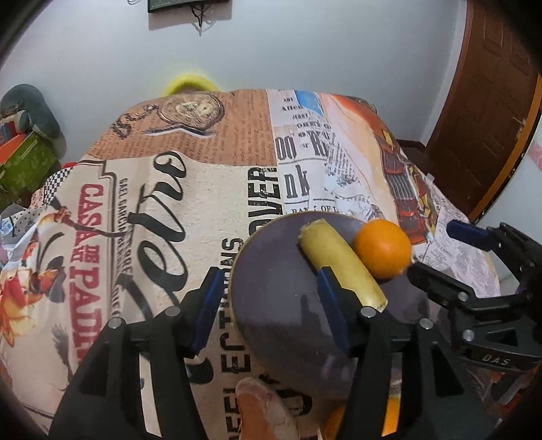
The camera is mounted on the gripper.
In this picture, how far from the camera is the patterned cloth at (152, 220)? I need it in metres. 0.193 m
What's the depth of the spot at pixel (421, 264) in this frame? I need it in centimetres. 11.0 cm
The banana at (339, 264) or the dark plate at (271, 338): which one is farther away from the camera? the banana
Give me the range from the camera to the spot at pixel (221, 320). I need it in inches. 6.0 in
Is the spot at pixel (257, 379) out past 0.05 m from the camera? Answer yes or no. yes
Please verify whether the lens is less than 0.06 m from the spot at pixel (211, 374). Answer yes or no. no
